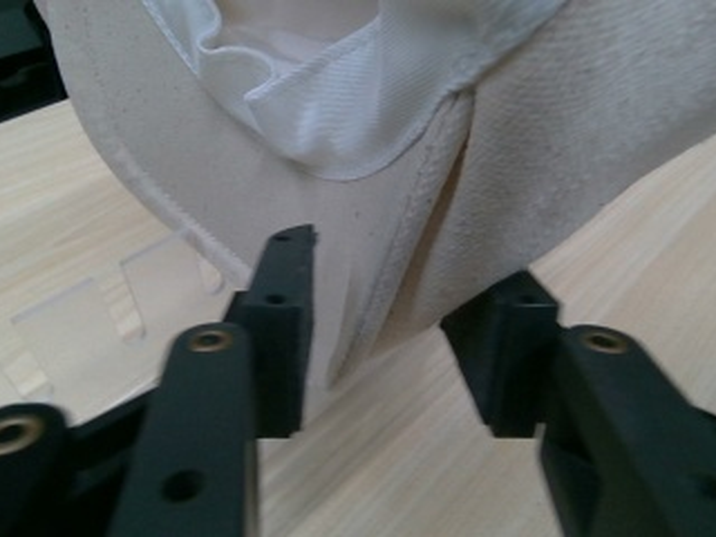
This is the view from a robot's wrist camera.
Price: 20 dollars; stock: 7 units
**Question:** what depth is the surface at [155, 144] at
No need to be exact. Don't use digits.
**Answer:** seventeen centimetres

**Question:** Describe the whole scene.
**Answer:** A beige fabric item with a smooth white inner band hangs over a light wood-grain surface. Two black gripper fingers reach in from the lower left and lower right, on either side of its lower edge. A clear, flat piece with slots lies on the surface at the left, and something dark sits in the upper left corner.

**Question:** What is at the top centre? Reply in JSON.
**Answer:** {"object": "beige fabric item with a white inner band"}

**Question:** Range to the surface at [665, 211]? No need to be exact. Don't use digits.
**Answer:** thirty centimetres

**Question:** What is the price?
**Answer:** 20 dollars

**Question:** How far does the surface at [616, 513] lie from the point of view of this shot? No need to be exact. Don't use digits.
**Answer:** six centimetres

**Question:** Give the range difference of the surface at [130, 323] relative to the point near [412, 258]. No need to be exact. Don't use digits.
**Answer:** eleven centimetres

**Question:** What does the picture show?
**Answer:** A black robot gripper is positioned around the edge of a beige cloth item above a pale wood-grain surface.

